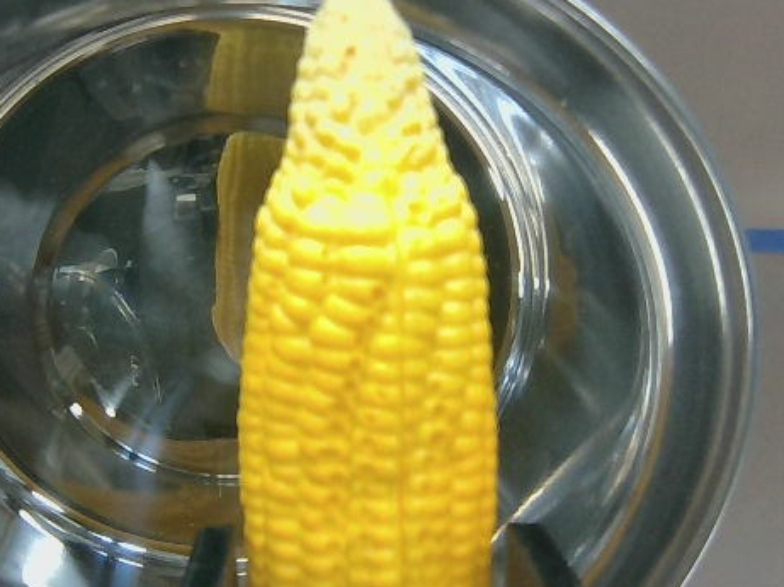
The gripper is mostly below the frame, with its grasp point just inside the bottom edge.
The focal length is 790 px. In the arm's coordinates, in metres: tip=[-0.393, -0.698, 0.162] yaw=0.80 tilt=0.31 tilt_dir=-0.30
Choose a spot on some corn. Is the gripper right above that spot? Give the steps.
Corn: pixel (368, 393)
Going straight down, the gripper lands at: (368, 567)
Offset right in the image ≈ -0.002 m
Offset up in the image ≈ 0.044 m
Image right, in the arm's axes = (cos(yaw), sin(yaw)) = (cos(0.80), sin(0.80)) = (0.697, 0.717)
Image up, in the arm's axes = (-sin(yaw), cos(yaw)) = (-0.717, 0.697)
Move = offset right · image right + offset up · image up = -0.002 · (0.697, 0.717) + 0.044 · (-0.717, 0.697) = (-0.033, 0.029) m
Goal = tip + move = (-0.393, -0.698) + (-0.033, 0.029) = (-0.426, -0.669) m
Length of the move = √((-0.033)² + 0.029²) = 0.044 m
Lined up (within 0.02 m)? 0.044 ≥ 0.02, so no
